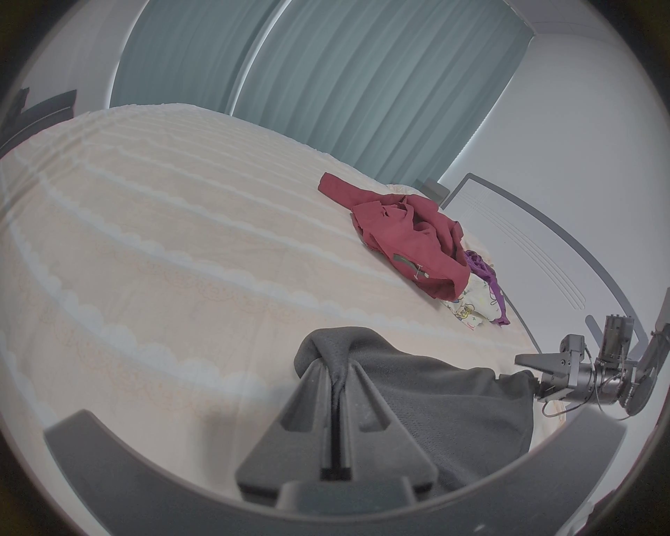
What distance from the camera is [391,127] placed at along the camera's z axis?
113.3 cm

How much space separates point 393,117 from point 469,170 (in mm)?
711

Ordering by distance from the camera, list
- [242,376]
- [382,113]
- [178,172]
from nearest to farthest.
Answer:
[242,376] → [178,172] → [382,113]

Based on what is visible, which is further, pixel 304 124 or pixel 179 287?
pixel 304 124

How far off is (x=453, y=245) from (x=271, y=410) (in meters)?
0.363

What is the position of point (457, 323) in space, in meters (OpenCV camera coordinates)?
(0.210, 0.095, 0.265)

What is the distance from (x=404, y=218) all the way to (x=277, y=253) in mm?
214

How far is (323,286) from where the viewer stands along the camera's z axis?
180 mm

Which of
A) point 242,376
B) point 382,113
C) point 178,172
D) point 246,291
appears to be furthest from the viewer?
point 382,113

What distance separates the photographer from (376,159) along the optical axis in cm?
131.0

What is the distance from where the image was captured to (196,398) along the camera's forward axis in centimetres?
6.9

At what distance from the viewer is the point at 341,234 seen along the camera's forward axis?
0.280 meters

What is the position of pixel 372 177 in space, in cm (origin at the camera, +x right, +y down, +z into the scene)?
(31.8, -76.7, 141.3)

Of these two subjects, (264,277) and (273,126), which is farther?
(273,126)

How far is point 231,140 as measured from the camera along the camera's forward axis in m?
0.405

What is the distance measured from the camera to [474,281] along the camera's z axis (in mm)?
293

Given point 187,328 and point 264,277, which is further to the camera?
point 264,277

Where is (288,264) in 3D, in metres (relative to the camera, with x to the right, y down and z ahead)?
(-0.046, -0.003, 0.179)

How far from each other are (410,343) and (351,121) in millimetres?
1479

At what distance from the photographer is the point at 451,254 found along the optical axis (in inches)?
11.65

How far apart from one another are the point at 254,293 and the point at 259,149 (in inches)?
20.08

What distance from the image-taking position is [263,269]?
0.158 metres

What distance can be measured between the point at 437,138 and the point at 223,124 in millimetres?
1532
